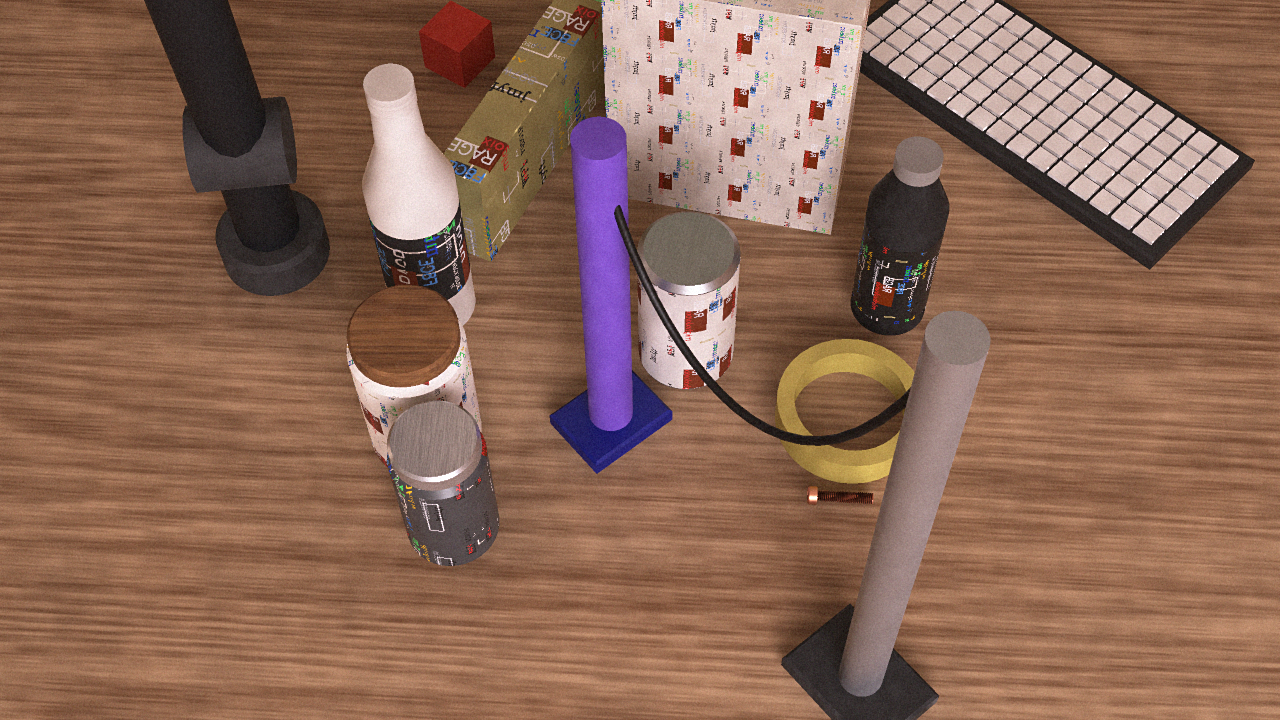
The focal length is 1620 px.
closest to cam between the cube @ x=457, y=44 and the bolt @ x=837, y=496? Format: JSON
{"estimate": "bolt"}
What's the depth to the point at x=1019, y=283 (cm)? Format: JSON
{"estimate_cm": 116.4}
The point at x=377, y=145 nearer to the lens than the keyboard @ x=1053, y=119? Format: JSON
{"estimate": true}
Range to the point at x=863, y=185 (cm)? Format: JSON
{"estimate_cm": 121.2}
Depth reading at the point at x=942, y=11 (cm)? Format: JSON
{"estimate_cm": 128.8}
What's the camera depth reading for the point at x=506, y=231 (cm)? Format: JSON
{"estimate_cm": 118.2}
